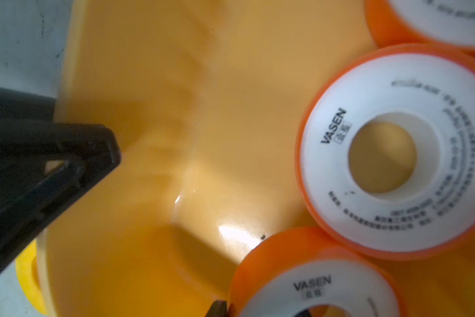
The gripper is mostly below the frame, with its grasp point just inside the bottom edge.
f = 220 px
Is the orange-rimmed sealing tape spool located at (420, 86) leftwards compared to the claw?
No.
Please check if the fingers are aligned to the yellow tub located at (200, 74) within 4.3 cm.
No.
wrist cam: the orange-rimmed sealing tape spool located at (420, 86) above or below the jaws' center line, how far
8.3 cm up.
How far is the yellow tub from where the picture was taken?
11.8 cm.
The orange-rimmed sealing tape spool located at (420, 86): still ahead of the fingertips after they advance 5 cm in the direction they face?
No.
